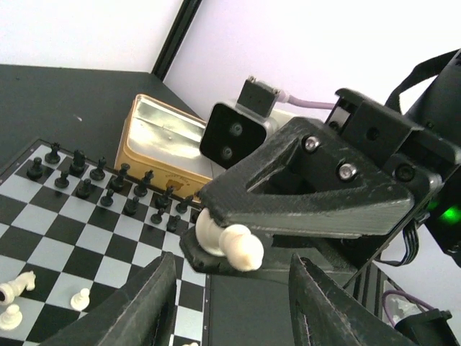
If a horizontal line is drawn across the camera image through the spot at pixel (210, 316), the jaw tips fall above it.
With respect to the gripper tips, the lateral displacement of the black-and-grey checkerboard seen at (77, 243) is 17 cm to the left.
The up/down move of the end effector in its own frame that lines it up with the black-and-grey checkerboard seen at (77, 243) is 13 cm down.
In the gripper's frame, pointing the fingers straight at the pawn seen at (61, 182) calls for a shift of 21 cm to the left and 8 cm down.
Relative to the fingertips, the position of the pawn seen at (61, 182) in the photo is higher.
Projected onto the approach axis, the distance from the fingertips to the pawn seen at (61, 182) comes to 23 cm.
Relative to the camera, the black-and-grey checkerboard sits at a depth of 30 cm.
